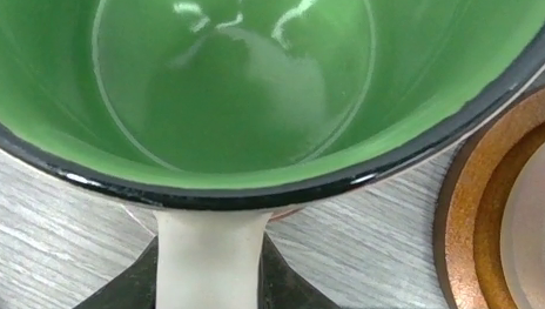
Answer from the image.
[request] Quick one: depth of pixel 235,156 in centimeters? Round it. Leave out the unit.
[reply] 16
[request] For my depth test, please say which of pixel 49,21 and pixel 176,5 is the farther object.
[reply] pixel 176,5
[request] What's the distance from my viewpoint to pixel 56,252 in centimeters? Round it. Leave out the unit.
[reply] 17
